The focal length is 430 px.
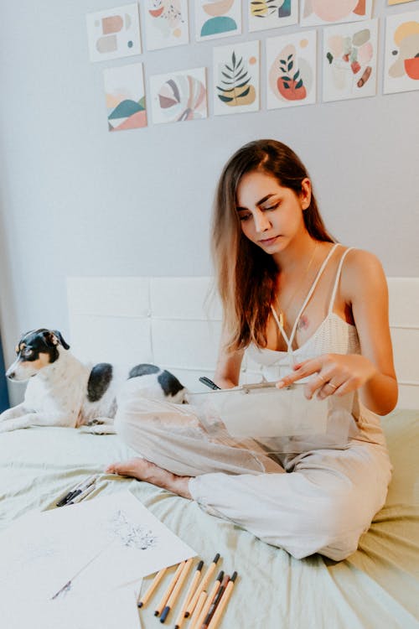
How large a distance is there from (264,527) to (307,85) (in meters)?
1.39

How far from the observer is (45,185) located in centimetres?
198

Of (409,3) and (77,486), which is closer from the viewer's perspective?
(77,486)

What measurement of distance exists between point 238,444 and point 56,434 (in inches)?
27.4

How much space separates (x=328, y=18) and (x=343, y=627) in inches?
64.9

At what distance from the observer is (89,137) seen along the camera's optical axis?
6.08 feet

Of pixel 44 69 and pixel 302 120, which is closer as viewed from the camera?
pixel 302 120

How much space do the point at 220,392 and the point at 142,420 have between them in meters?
0.36

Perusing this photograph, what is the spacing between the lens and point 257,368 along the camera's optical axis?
1630 mm

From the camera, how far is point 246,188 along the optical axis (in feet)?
3.21

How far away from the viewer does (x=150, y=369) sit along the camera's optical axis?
1609mm

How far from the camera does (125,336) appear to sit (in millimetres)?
1883

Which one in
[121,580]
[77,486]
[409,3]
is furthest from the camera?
[409,3]

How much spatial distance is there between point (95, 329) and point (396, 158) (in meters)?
1.38

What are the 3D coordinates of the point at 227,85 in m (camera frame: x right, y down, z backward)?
(0.07, -0.85, -1.58)

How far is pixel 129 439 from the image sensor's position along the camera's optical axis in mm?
1162

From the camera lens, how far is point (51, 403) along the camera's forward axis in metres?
1.53

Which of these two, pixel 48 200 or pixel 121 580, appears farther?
pixel 48 200

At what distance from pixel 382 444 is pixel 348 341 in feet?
0.85

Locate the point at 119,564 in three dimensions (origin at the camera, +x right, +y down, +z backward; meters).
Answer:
(-0.16, 0.45, -0.76)

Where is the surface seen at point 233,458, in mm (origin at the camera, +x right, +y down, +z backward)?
(59, 353, -1050)

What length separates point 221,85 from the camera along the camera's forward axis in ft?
5.21

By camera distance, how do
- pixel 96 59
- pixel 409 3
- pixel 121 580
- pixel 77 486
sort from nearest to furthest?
pixel 121 580
pixel 77 486
pixel 409 3
pixel 96 59
